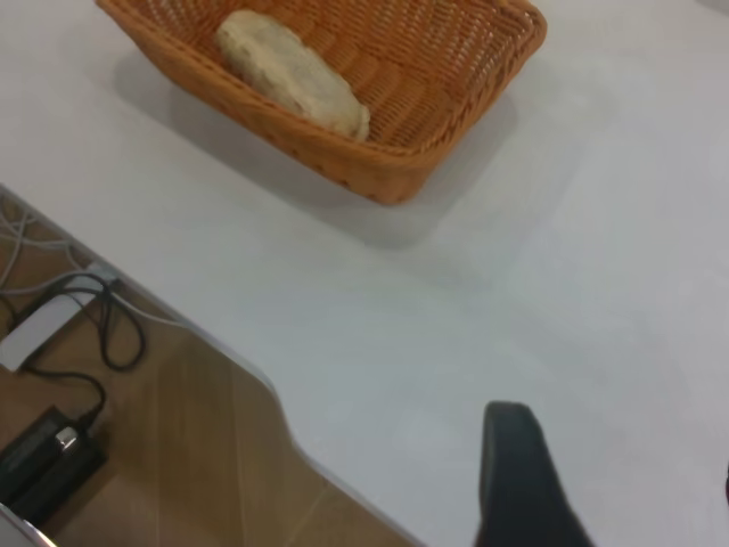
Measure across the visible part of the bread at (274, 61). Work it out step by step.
Physical size ≈ 14.2 cm
Edge pixels: (223, 21), (367, 134)
Apparent size = √((367 - 223)² + (134 - 21)²) = 183 px
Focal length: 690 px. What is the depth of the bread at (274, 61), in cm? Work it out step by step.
Distance = focal length · physical size / apparent size = 690 · 14.2 / 183 = 53.5 cm
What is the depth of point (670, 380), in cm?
46.8
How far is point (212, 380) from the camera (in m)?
1.428
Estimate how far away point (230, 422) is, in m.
1.384
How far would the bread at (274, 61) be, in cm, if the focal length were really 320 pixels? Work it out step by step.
Distance = focal length · physical size / apparent size = 320 · 14.2 / 183 = 24.8 cm
